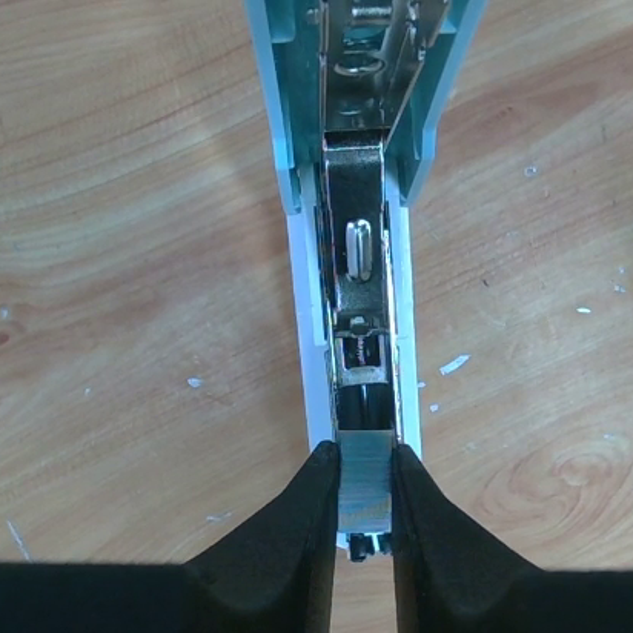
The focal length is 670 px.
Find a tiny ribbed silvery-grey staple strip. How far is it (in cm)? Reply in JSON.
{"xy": [366, 443], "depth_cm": 15.1}
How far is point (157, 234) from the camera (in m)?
0.168
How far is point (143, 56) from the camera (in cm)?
15.8
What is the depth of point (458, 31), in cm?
8.7
